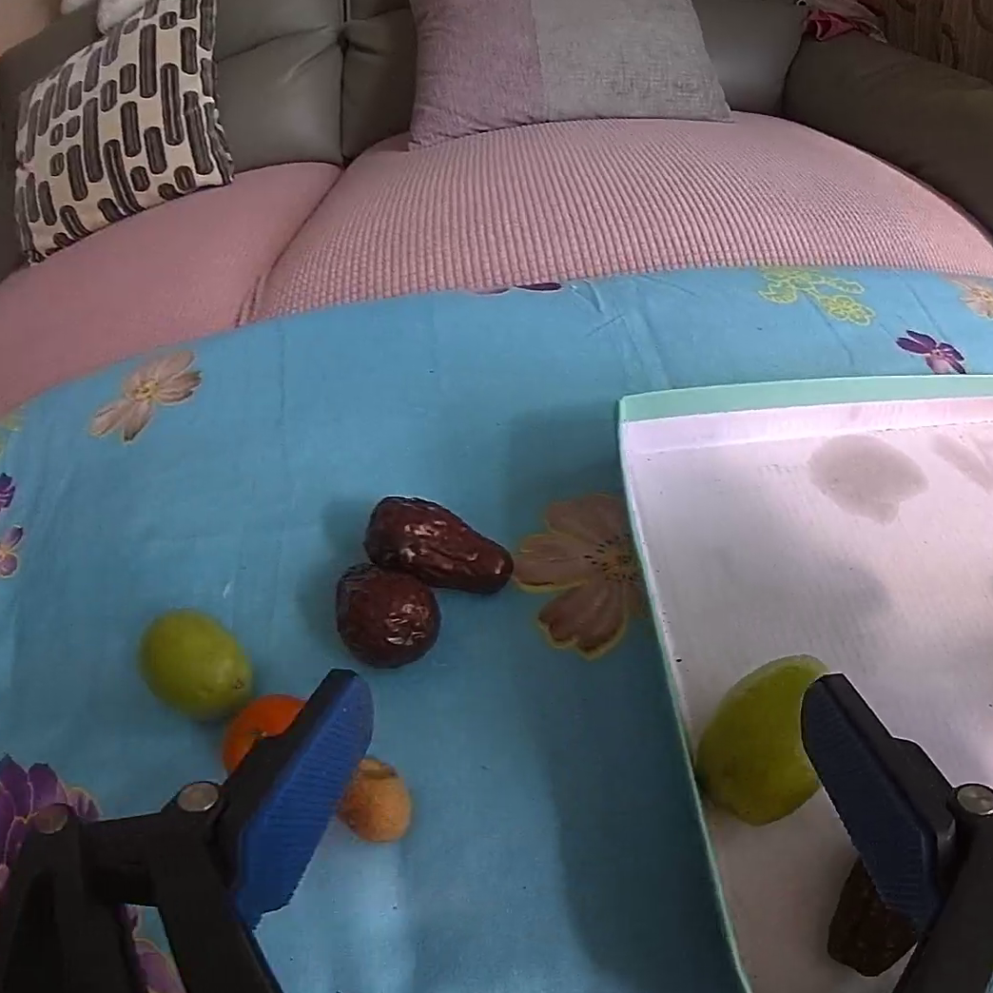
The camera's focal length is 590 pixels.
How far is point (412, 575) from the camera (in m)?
0.191
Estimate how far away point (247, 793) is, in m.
0.069
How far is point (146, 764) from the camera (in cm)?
15.8
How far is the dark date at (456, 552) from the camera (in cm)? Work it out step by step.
Real size ≈ 5.4 cm
Edge pixels: (369, 521), (511, 572)
Size in pixels = √((511 - 369)² + (572 - 521)²) = 151 px
Distance = focal length × real size / size in pixels = 590 × 5.4 / 151 = 21.1 cm
